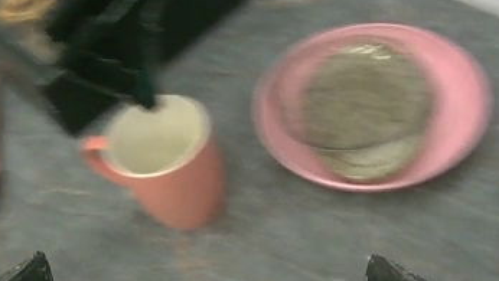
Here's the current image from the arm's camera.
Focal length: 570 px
Tapping the pink plate seen at (459, 84) on its right edge sends it which way, toward the centre or away from the centre of the image?
=> Toward the centre
Taking the mug seen at (162, 153) as zero, is the gripper's sideways error toward the camera's left or right?
=> Right
If the gripper pushed the mug seen at (162, 153) sideways away from itself, which way would the mug seen at (162, 153) slide, left or right, from the camera's view?
=> Left
